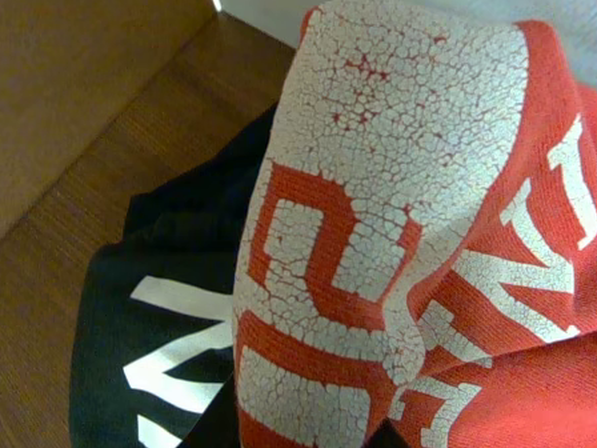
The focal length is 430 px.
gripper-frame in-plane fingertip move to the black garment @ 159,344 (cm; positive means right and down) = [-6.9, 7.5]
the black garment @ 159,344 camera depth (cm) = 21.4
